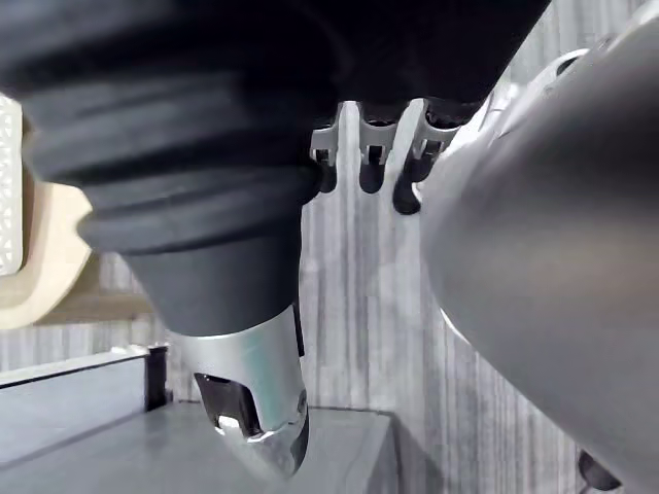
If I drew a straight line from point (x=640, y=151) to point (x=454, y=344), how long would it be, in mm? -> Around 535 mm.
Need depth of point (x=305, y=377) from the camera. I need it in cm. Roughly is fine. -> Point (x=305, y=377) sits about 64 cm away.
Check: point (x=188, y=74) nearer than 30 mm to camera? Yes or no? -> no
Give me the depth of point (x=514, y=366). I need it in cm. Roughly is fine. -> The camera is 14 cm from point (x=514, y=366).
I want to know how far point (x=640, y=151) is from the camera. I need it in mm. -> 79 mm, roughly.
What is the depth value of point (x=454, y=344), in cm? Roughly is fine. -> Around 56 cm.
